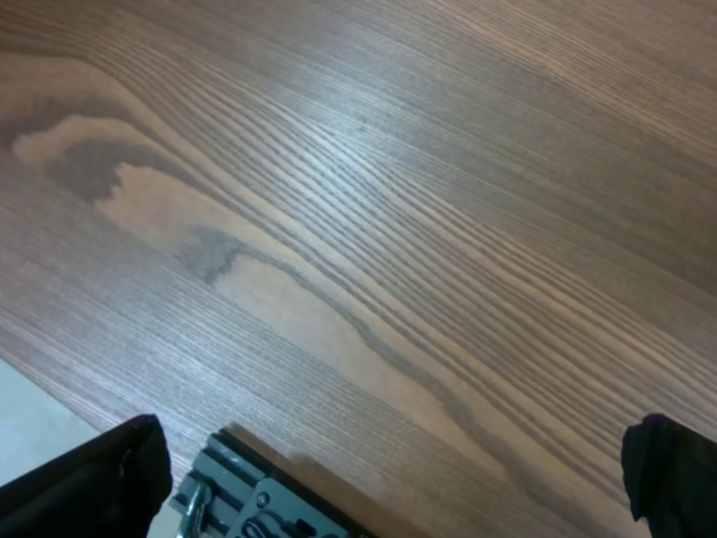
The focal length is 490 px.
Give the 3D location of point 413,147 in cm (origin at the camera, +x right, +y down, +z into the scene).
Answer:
(4.2, -9.3, 36.9)

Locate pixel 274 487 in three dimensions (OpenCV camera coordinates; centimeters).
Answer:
(-5.7, 15.0, 33.8)

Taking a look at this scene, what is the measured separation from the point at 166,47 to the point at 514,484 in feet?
1.44

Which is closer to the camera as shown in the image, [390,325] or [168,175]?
[390,325]

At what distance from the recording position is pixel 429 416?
34.6 cm

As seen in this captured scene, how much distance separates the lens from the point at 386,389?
0.35 metres

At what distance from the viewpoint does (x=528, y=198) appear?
0.35 m

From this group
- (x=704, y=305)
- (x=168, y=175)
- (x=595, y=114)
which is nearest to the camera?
(x=704, y=305)

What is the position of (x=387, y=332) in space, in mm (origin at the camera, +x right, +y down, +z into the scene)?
(22, 47, 358)

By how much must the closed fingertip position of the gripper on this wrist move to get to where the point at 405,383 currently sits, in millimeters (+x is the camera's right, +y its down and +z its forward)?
(27, 49, 257)

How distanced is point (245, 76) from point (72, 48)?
161 millimetres

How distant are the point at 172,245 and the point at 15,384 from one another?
17.2 cm

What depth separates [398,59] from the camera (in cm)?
37.9

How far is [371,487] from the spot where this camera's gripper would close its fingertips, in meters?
0.28

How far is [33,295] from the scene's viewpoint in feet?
1.38

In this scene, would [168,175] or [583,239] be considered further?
[168,175]

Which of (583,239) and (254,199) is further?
(254,199)

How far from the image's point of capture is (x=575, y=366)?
329mm

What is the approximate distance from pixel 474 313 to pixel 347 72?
0.698 ft

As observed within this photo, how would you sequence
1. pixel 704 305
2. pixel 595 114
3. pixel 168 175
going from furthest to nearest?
pixel 168 175 → pixel 595 114 → pixel 704 305

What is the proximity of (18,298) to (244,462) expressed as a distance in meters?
0.24

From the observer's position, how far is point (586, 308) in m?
0.33

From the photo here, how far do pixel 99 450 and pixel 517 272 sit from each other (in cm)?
30.7

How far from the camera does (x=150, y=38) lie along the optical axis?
1.388 feet

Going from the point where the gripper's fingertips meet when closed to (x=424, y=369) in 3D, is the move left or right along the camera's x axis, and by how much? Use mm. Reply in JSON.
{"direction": "right", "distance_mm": 41}

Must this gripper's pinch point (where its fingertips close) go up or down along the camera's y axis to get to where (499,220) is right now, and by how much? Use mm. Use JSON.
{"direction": "up", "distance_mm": 70}

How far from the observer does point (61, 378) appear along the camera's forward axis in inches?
16.10
